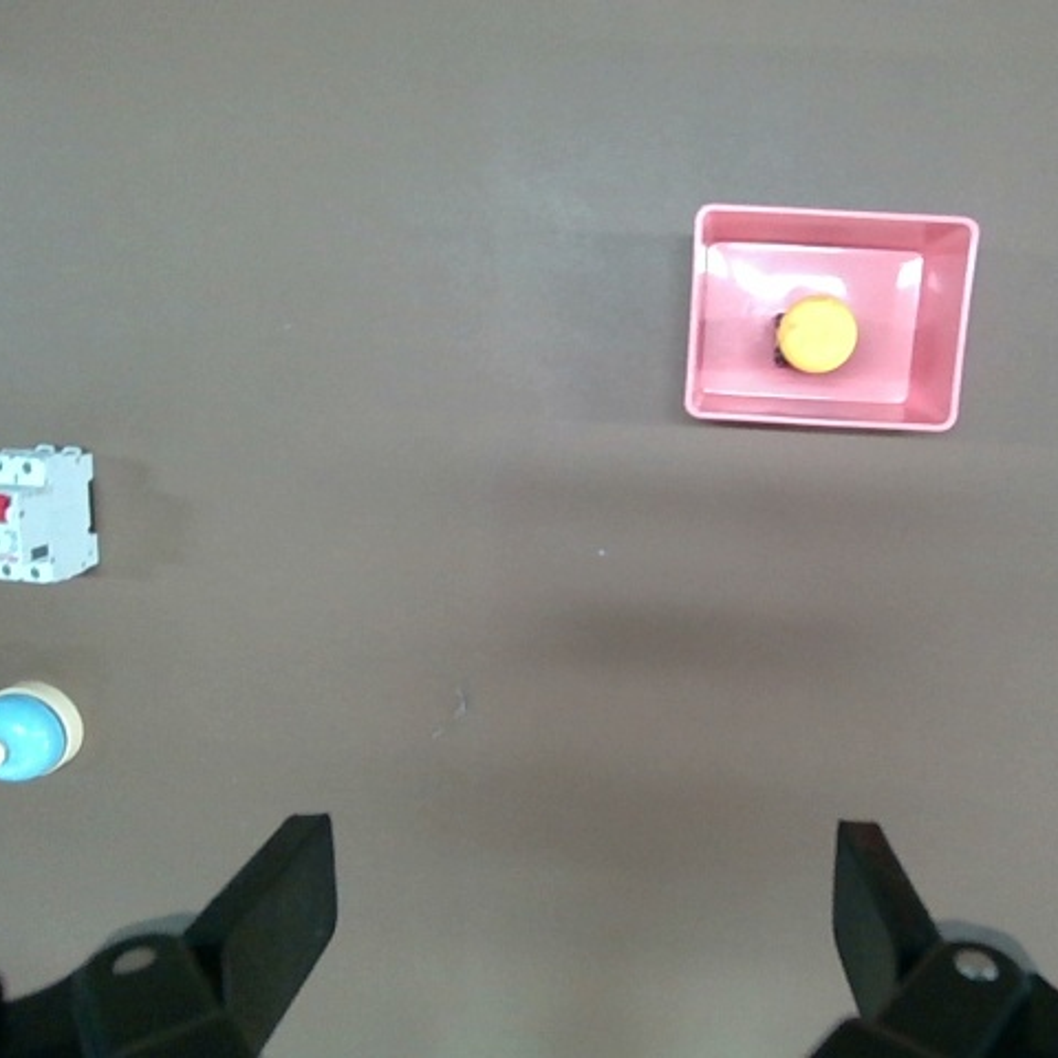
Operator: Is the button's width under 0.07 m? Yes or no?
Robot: yes
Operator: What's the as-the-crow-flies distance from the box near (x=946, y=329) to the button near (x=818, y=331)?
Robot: approx. 0.089 m
